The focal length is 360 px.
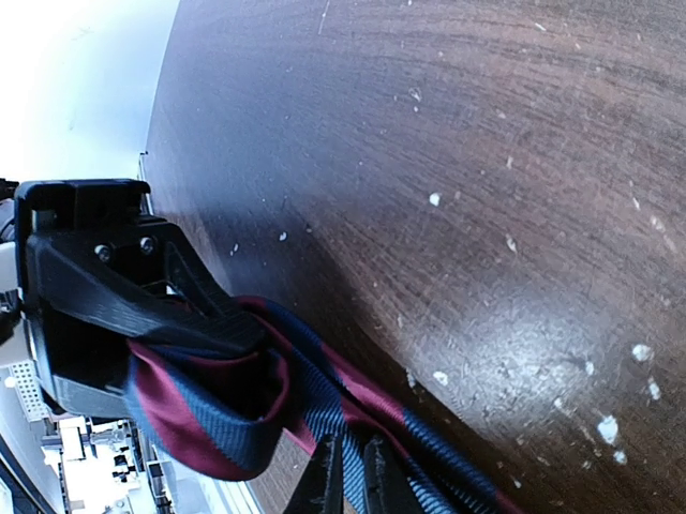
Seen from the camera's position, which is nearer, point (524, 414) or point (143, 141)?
point (524, 414)

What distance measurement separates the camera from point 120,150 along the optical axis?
1.797 feet

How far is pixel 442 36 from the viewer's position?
0.252 feet

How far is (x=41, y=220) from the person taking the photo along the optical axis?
0.327ft

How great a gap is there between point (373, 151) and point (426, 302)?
4.4 centimetres

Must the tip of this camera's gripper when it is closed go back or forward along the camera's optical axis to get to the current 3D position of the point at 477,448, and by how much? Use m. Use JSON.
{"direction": "back", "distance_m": 0.021}

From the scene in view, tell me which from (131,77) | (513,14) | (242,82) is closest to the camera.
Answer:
(513,14)

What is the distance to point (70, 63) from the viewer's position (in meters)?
0.415

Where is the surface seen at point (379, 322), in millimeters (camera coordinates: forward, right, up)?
(97, 9, -18)

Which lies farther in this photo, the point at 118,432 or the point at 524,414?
the point at 118,432

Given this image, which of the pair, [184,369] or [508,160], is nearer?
[508,160]

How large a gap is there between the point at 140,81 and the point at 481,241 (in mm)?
632

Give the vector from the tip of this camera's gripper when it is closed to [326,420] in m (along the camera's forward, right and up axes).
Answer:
(0.006, -0.008, 0.007)

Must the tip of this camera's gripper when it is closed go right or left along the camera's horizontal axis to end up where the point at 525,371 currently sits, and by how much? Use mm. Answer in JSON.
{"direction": "right", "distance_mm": 33}

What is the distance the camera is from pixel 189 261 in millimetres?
128

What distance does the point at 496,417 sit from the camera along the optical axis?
0.222ft

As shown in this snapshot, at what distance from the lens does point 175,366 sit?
0.092 m

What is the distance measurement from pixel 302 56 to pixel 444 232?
3.77 inches

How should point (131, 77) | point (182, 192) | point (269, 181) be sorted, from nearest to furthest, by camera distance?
point (269, 181) → point (182, 192) → point (131, 77)

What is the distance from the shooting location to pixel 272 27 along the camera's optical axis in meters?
0.151

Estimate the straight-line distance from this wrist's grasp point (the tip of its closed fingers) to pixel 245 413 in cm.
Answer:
3.4

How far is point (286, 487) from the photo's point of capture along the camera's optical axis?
0.145m

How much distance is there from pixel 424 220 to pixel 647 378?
0.193 ft

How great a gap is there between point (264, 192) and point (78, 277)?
84 millimetres

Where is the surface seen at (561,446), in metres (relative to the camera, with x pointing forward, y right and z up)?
(0.056, 0.041, -0.037)

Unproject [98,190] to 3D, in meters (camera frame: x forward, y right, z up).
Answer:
(0.122, -0.101, 0.026)

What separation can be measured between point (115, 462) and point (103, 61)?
150.93 inches
